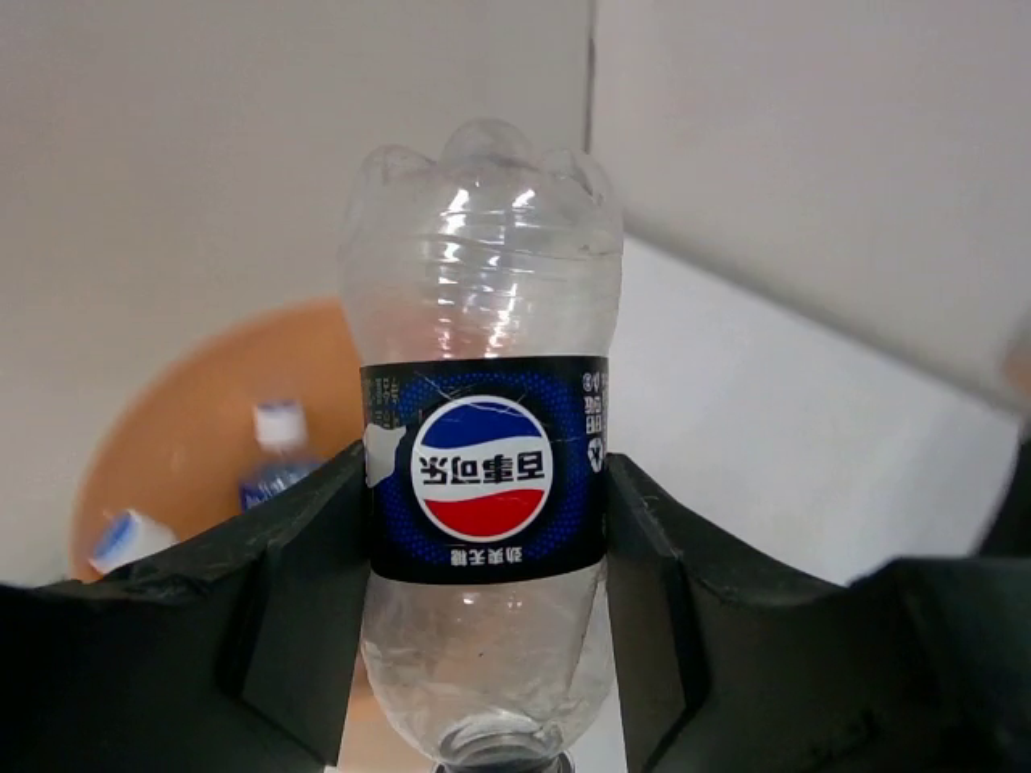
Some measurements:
width (the white cap at column 281, row 427) (cm) = 3.0
required jaw opening for the black label (cm) = 4.7
front-most of the black label, the white cap at column 281, row 427 = black label
